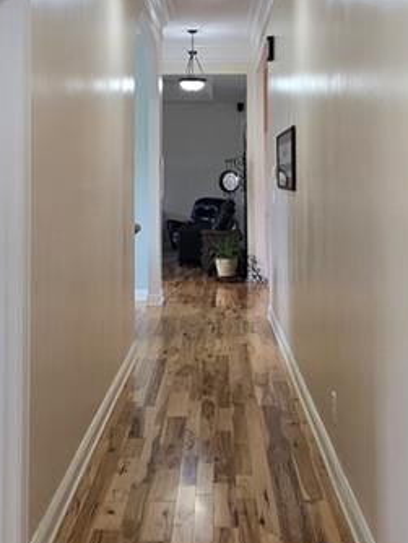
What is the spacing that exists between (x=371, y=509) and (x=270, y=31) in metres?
4.70

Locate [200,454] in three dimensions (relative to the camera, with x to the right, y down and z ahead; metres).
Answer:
(-0.02, 0.91, 3.75)

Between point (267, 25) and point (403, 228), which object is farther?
point (267, 25)

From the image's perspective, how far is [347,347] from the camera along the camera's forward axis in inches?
118

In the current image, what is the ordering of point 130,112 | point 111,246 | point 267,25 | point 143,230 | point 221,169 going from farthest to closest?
point 221,169 → point 143,230 → point 267,25 → point 130,112 → point 111,246

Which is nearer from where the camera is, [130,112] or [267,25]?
[130,112]

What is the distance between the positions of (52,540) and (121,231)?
2353 mm

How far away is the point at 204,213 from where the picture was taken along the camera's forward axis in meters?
12.2

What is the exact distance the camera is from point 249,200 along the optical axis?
9.59 metres

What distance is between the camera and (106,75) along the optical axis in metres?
3.95

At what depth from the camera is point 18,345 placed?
2.31 metres

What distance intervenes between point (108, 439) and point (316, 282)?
1412mm

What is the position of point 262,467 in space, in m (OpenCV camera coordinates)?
(0.28, 0.93, 3.58)

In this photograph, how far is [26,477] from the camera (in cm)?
243

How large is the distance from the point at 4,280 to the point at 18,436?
0.50 m

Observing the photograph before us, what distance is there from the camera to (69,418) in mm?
3203

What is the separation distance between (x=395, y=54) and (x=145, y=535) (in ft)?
6.71

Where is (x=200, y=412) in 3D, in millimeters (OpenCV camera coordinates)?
(-22, 828, 4407)

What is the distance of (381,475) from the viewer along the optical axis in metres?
2.43

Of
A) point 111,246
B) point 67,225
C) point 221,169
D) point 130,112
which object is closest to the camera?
point 67,225

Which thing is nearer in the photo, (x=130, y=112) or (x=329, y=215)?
(x=329, y=215)

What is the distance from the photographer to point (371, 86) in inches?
93.6

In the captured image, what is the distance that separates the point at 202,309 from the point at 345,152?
4856mm
